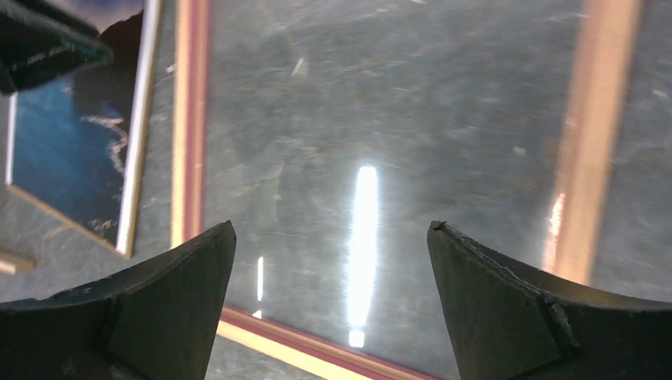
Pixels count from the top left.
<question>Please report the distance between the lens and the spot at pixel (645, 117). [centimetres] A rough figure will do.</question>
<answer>19 centimetres from the camera.</answer>
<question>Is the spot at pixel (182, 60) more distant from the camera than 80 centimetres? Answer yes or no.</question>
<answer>No.</answer>
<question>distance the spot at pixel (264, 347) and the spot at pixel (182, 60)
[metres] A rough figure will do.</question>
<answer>approx 0.29 metres</answer>
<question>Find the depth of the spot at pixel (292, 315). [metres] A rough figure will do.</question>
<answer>Close to 0.30 metres.</answer>
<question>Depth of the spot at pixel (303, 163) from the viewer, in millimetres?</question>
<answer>It's 286 millimetres away.</answer>
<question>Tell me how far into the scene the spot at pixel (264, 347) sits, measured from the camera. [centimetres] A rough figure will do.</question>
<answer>Approximately 31 centimetres.</answer>
